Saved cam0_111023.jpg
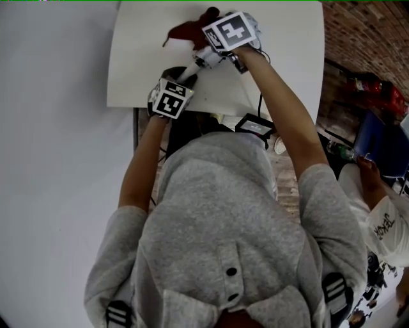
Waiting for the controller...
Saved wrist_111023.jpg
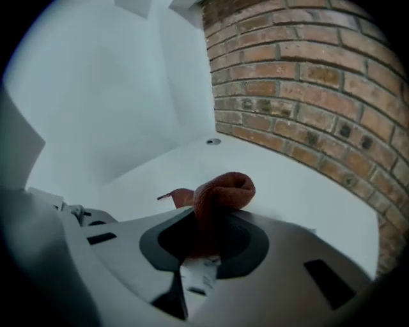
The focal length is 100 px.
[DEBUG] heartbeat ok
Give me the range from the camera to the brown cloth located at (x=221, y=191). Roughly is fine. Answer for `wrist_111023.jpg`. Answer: 4 inches
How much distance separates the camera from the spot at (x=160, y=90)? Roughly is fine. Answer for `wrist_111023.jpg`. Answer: 12 inches
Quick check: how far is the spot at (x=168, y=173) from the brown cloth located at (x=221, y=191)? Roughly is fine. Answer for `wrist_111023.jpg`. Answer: 10 inches
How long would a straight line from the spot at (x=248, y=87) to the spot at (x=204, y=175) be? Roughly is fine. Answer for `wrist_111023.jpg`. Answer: 14 inches
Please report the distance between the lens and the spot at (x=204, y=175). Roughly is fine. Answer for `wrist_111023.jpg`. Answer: 11 inches
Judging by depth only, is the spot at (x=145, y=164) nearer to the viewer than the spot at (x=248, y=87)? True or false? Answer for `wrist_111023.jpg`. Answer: False
